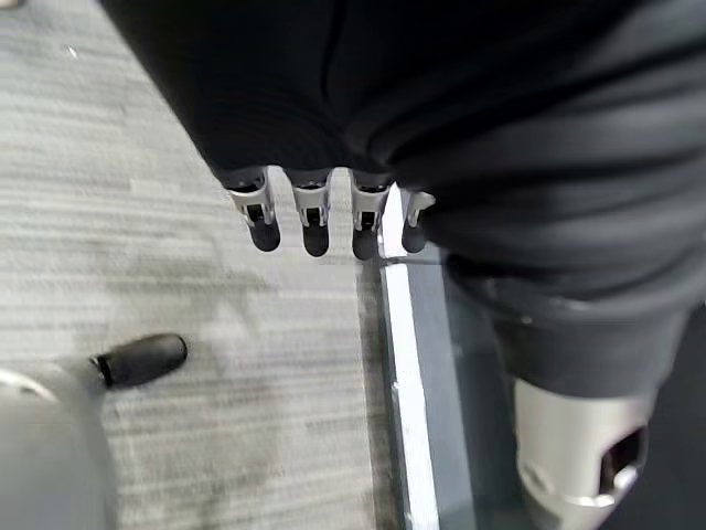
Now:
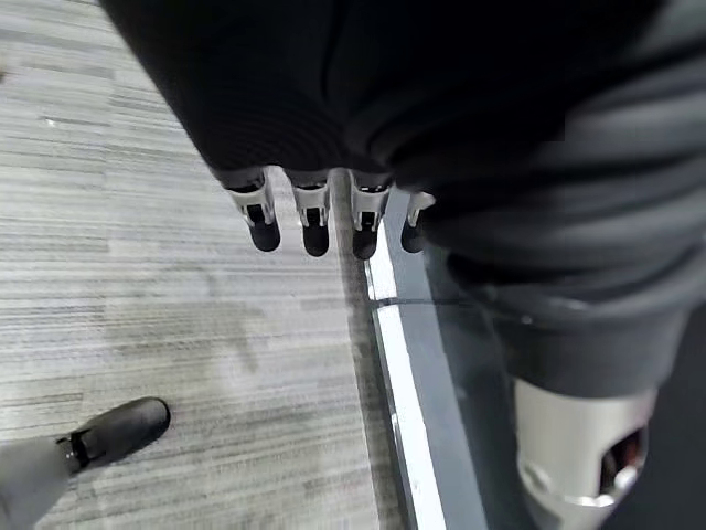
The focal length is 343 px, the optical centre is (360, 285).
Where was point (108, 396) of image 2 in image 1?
[131, 328]
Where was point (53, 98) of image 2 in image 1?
[76, 26]
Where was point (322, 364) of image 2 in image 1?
[330, 317]
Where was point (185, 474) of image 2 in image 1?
[199, 403]
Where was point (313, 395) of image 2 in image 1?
[319, 345]
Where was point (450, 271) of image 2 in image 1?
on the gripper
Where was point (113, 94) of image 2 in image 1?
hidden
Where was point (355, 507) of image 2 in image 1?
[350, 449]
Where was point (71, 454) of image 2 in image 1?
[97, 376]
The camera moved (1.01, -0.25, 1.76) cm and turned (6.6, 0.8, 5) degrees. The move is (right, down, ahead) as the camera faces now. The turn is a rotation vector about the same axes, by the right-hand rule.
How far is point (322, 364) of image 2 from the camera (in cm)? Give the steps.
Match in image 1: (330, 317)
Lens distortion: small
Without the rotation = (330, 317) rotated by (-6.6, -0.8, -5) degrees = (329, 360)
Shift in x = 329 − 322 = 7 px, too small to triangulate
Depth by eye ≈ 60.7 cm
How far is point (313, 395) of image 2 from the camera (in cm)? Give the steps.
Match in image 1: (319, 345)
Lens distortion: small
Without the rotation = (319, 345) rotated by (-6.6, -0.8, -5) degrees = (320, 391)
Shift in x = 320 − 313 = 7 px, too small to triangulate
Depth by eye ≈ 58.7 cm
